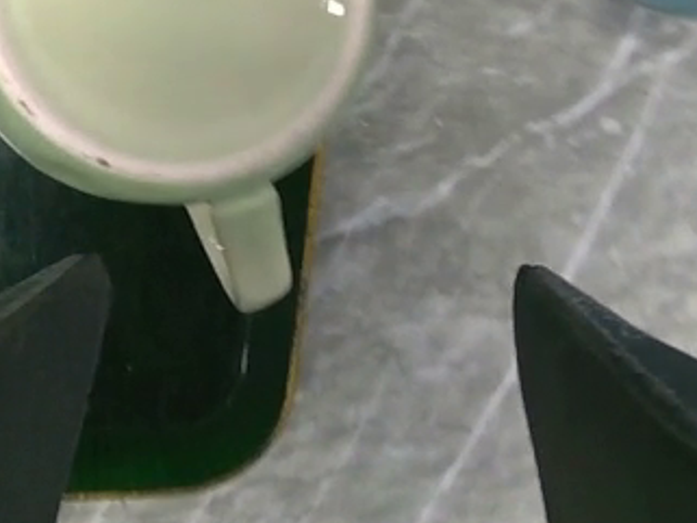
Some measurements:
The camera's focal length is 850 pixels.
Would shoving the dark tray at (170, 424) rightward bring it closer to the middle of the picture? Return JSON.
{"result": "yes"}
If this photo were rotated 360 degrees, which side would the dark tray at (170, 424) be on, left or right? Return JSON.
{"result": "left"}
